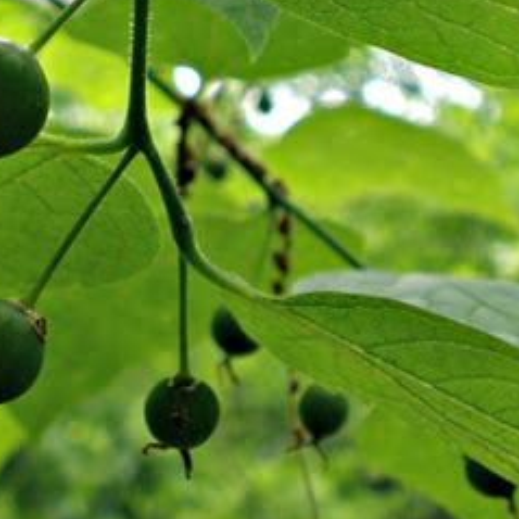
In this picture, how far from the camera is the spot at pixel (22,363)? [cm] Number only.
15.9

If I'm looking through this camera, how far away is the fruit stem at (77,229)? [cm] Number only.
17.1

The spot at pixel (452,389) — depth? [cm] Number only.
16.5

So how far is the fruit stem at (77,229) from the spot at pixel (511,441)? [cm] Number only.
3.6

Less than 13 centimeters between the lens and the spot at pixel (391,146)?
nope

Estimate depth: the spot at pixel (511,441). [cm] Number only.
16.5

